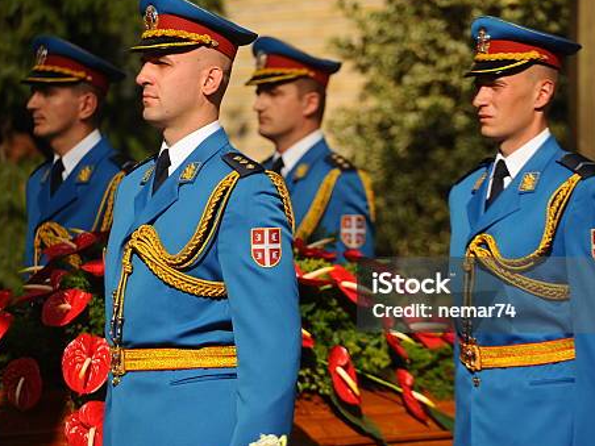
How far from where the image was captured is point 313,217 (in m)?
15.9

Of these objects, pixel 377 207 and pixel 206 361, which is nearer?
pixel 206 361

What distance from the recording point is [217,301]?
8.06m

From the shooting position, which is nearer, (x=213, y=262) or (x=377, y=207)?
(x=213, y=262)

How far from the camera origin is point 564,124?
2127cm

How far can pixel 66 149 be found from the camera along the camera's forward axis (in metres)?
14.1

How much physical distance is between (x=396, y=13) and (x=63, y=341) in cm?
1109

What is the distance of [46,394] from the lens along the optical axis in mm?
10742

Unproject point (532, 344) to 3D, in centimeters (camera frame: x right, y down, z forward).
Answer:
(80, 41, 933)

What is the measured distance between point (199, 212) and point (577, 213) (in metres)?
1.72

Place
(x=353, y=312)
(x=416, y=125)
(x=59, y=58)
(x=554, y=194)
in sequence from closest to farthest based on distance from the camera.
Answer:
(x=554, y=194)
(x=353, y=312)
(x=59, y=58)
(x=416, y=125)

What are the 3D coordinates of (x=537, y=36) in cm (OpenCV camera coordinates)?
(87, -67, 990)

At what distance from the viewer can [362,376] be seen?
11.8m

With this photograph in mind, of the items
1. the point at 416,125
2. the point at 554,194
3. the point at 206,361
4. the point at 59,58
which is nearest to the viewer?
the point at 206,361

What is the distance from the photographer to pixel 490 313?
958 centimetres

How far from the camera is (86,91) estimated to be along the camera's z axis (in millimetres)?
14147

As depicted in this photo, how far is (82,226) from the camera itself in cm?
1372

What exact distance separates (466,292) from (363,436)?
4.77 feet

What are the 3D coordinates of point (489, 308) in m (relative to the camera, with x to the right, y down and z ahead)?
(0.67, 0.30, 9.60)

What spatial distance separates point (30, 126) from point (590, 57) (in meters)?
5.68

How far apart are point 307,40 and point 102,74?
10.0m

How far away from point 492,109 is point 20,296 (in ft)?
7.68

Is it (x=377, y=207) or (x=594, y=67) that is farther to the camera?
(x=377, y=207)
